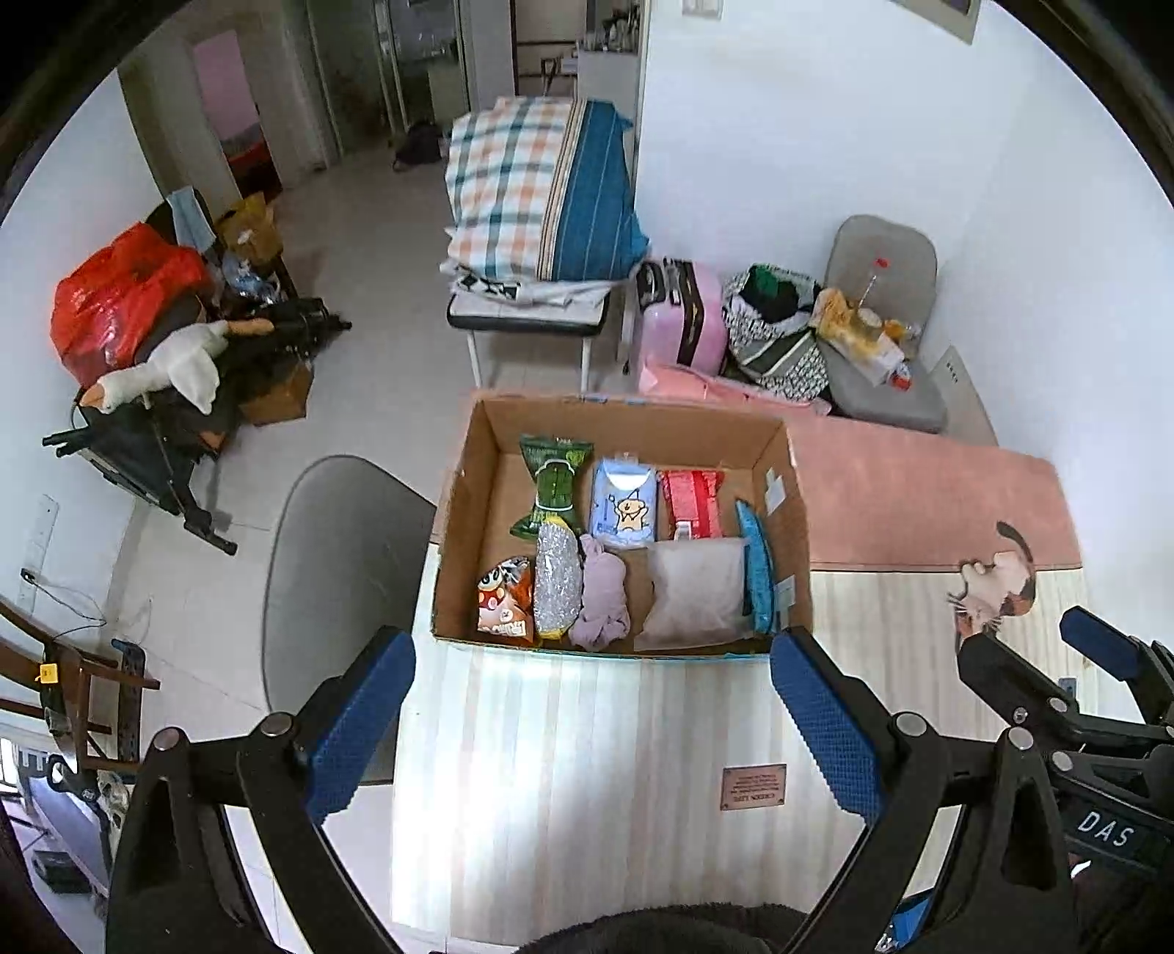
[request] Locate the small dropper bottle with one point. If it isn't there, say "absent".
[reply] absent
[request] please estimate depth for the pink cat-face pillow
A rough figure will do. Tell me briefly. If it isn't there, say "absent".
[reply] absent
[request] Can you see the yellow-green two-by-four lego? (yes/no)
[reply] No.
[request] Give a pixel on a blue tissue pack, and its distance along the optical axis in centimetres. If it isn't there, say "absent".
[reply] column 622, row 503, 49cm
[request] What is the depth value of the green packet? A rough figure will do. Tell me briefly. If it isn't there, say "absent".
[reply] Estimated at 48cm.
[request] what is distance of the cardboard box at pixel column 469, row 529 to the camera
A rough figure will do. Tell me briefly. If it isn't there, say "absent".
[reply] Estimated at 45cm.
